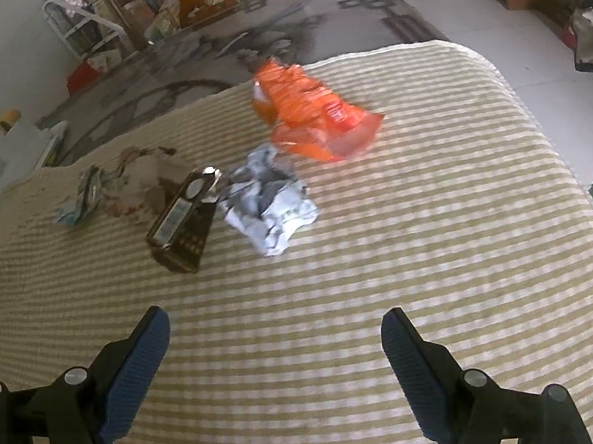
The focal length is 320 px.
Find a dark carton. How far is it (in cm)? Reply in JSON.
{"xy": [182, 222], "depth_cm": 21.2}
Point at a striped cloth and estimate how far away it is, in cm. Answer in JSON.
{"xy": [431, 242], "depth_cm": 19.0}
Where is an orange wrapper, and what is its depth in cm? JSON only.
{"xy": [311, 115], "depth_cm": 20.5}
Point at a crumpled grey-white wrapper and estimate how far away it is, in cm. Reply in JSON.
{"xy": [269, 204], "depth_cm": 17.8}
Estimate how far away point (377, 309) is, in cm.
18.3
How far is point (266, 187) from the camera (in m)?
0.183
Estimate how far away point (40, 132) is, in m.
0.468
